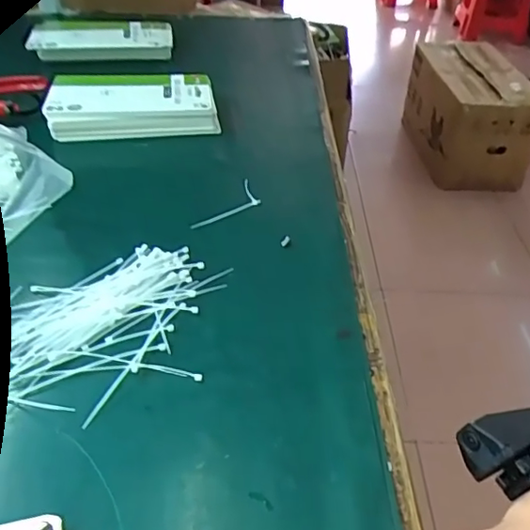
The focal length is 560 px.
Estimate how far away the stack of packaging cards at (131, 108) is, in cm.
64.4
